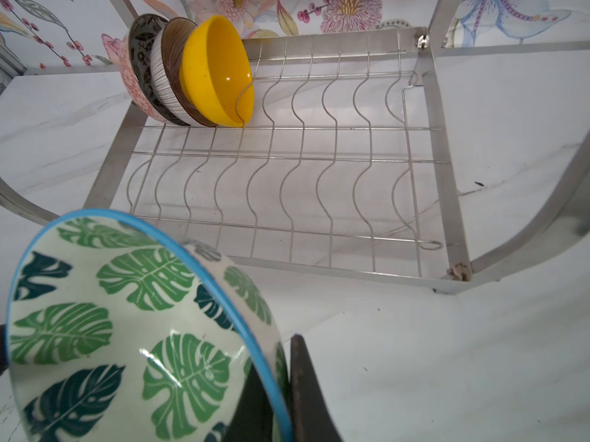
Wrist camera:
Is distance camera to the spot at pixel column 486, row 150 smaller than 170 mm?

no

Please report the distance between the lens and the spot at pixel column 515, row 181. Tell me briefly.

288 mm.

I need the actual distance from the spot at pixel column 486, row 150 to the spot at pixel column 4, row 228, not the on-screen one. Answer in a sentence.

The distance is about 658 mm.

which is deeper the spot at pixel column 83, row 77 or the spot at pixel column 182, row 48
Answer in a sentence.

It would be the spot at pixel column 83, row 77.

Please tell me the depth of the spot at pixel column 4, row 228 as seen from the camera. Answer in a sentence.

I'd say 334 mm.

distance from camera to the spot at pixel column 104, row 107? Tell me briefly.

Close to 411 mm.

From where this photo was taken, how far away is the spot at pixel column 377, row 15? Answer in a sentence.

That's 379 mm.

